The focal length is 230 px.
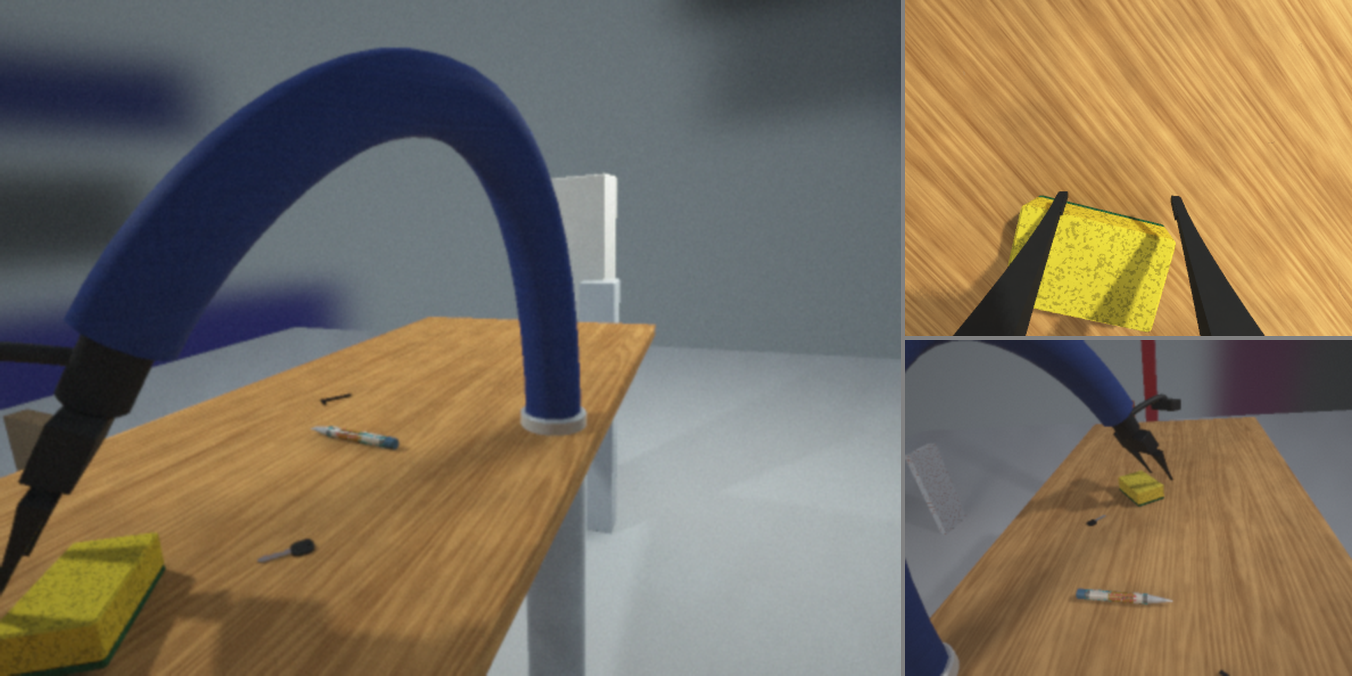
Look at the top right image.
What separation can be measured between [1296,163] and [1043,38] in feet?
0.755

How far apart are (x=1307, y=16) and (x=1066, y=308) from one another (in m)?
0.288

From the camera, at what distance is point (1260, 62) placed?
0.191 meters

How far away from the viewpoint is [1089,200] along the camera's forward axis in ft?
0.618

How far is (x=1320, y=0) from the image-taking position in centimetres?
19.1

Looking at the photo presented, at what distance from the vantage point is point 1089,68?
0.182 m

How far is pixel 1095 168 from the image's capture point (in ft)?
0.613

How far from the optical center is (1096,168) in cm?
18.7

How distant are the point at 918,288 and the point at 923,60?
18.1 cm

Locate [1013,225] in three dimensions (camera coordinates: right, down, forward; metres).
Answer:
(-0.094, 0.047, 0.185)

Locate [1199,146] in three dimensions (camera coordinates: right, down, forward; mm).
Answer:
(58, -17, 192)

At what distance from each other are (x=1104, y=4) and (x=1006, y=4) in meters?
0.073

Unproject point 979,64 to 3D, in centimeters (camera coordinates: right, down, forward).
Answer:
(-11.4, -7.9, 17.6)

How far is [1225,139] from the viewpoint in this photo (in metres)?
0.193

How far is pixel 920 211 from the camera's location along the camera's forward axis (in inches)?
7.06

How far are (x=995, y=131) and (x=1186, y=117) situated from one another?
153 mm

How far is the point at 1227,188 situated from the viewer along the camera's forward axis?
0.642 ft

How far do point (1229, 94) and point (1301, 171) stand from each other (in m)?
0.091
